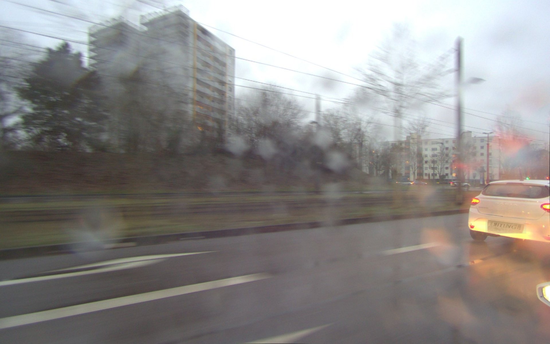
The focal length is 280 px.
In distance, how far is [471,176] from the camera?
249 inches

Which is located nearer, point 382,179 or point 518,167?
point 518,167

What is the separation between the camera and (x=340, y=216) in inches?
358

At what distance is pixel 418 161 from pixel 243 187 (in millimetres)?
20321

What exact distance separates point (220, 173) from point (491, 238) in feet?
99.4

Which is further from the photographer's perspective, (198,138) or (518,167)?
(198,138)

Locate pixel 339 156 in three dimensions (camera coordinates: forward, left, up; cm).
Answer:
(5196, -1152, 308)

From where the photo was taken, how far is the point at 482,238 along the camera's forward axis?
19.0ft

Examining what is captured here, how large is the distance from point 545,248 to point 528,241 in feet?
0.81

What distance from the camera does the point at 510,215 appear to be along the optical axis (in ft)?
18.1

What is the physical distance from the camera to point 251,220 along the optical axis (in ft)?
25.1

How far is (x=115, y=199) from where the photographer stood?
1422 centimetres

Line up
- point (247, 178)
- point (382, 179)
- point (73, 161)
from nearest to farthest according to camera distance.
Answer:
1. point (73, 161)
2. point (247, 178)
3. point (382, 179)

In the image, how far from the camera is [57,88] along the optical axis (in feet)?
73.8

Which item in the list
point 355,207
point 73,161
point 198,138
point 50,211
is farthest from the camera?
point 198,138

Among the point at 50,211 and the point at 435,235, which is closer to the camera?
the point at 435,235

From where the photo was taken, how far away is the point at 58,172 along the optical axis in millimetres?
25181

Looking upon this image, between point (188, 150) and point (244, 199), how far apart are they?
970 inches

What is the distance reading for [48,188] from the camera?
22126 mm

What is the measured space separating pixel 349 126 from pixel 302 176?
14248 mm

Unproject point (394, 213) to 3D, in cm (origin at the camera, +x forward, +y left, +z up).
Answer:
(1044, -434, -140)

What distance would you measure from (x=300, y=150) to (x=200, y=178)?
23.1m

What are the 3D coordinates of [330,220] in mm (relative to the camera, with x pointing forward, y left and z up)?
(8782, -1666, -1389)
